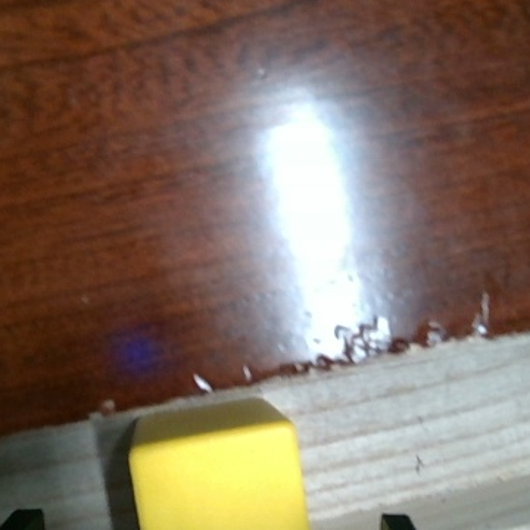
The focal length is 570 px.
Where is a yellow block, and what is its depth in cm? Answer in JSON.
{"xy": [217, 479], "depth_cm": 16.7}
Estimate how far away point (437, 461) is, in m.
0.229
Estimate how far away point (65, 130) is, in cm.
12.5
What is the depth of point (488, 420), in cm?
23.3
